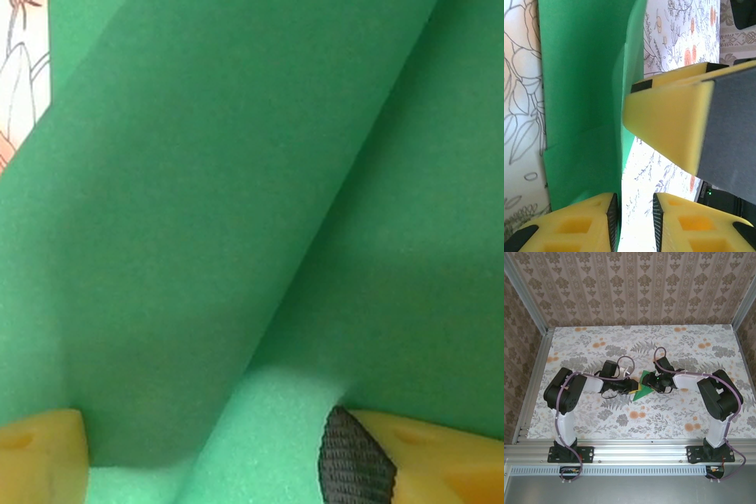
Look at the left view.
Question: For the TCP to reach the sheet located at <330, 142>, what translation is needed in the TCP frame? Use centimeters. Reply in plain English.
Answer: Should be 1.3 cm to the right, 4.8 cm up and 0.1 cm back.

